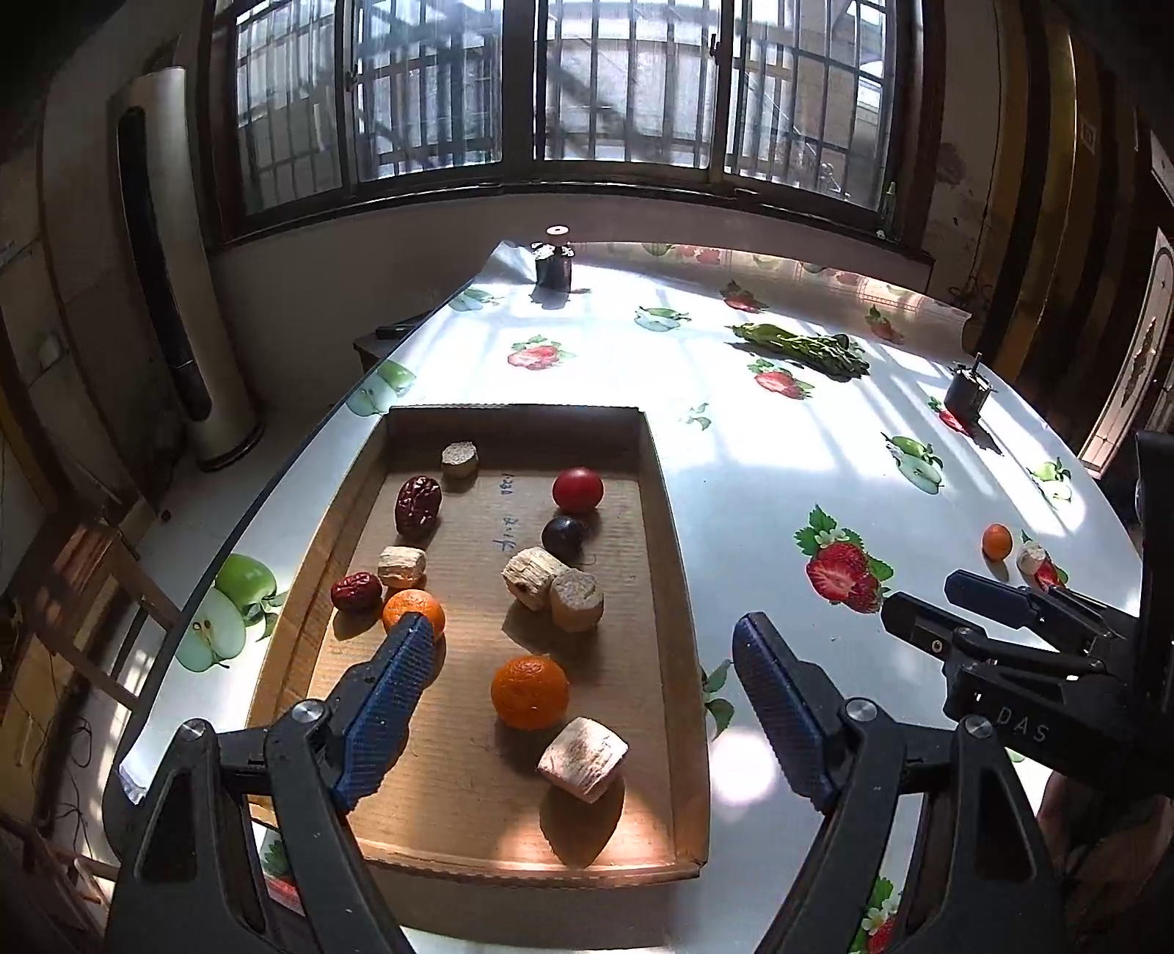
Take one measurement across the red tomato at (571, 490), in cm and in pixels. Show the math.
Real size: about 3.2 cm
Endpoints: (552, 490), (603, 490)
Apparent size = 603 - 552 = 51 px
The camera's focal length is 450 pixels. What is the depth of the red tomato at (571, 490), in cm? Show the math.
Depth = focal length * real size / apparent size = 450 * 3.2 / 51 = 28.2 cm
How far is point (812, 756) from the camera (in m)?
0.061
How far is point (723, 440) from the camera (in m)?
0.360
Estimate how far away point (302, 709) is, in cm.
6.7
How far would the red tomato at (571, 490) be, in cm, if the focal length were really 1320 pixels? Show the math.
Depth = focal length * real size / apparent size = 1320 * 3.2 / 51 = 82.8 cm
